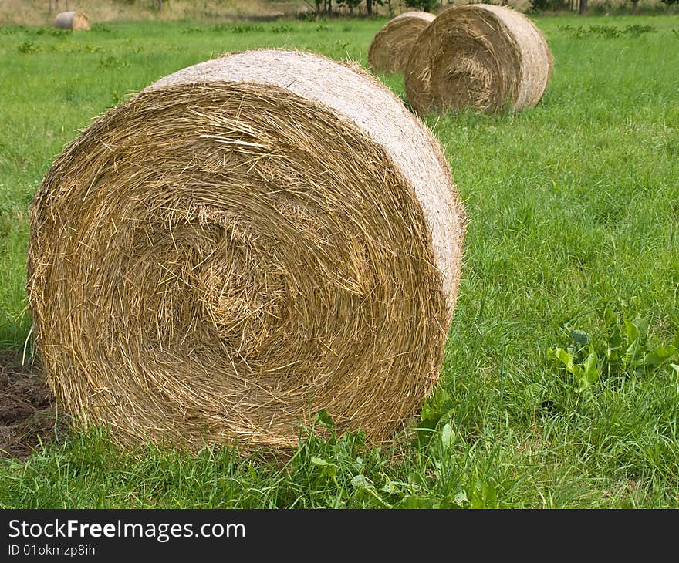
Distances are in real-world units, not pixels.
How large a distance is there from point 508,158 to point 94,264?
17.9 ft

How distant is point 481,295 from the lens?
4.59 metres

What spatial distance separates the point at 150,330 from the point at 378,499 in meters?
1.36

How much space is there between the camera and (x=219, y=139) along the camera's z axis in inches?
121

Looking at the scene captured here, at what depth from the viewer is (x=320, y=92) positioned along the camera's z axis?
10.3 feet

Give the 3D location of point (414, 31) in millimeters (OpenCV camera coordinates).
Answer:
(1543, -5135, 14648)

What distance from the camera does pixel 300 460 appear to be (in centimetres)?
323

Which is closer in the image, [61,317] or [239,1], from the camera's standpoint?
[61,317]

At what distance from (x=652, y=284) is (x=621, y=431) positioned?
160cm

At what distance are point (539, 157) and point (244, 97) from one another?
5.35 meters

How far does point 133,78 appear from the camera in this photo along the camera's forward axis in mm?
13219

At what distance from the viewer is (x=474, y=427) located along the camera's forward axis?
3.48 metres

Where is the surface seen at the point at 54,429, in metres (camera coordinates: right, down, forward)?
(-1.40, 0.73, 3.52)

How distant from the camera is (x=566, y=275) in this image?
4.91 m

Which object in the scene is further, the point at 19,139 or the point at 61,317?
the point at 19,139

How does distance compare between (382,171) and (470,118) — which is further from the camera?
(470,118)

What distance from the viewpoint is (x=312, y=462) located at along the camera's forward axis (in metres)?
3.04

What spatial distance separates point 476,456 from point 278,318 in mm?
1082
